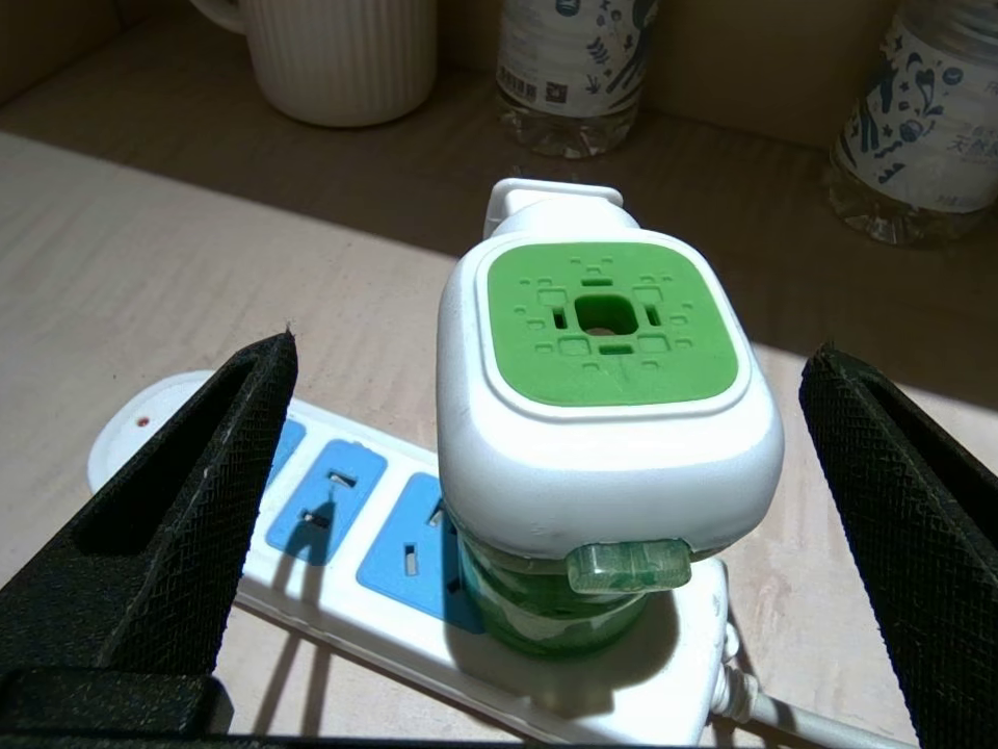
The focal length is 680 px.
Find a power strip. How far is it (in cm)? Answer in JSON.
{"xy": [349, 578], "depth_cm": 15.7}
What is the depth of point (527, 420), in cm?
8.9
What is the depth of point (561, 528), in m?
0.087
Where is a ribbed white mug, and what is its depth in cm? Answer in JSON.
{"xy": [340, 50], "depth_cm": 29.7}
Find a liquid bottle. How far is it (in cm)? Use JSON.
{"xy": [575, 43], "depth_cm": 27.3}
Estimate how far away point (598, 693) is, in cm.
14.3
